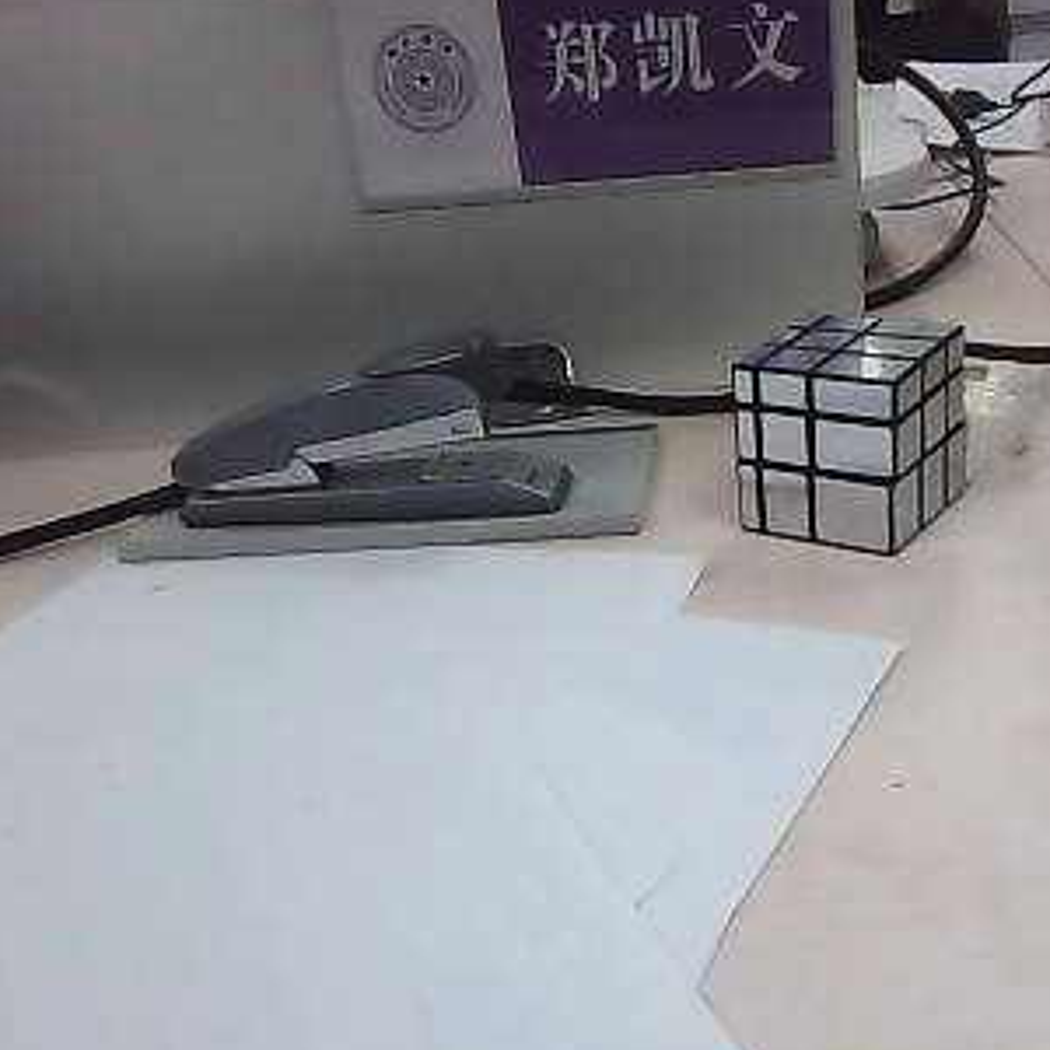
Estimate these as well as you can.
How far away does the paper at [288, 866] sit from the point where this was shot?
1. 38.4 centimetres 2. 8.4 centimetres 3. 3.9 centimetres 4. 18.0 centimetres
1.

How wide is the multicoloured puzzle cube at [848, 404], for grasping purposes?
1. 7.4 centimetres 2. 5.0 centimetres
1.

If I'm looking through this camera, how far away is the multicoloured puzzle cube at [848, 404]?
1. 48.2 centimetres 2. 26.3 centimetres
1.

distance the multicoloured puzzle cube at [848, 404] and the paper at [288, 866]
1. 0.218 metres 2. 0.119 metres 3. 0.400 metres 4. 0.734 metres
1.

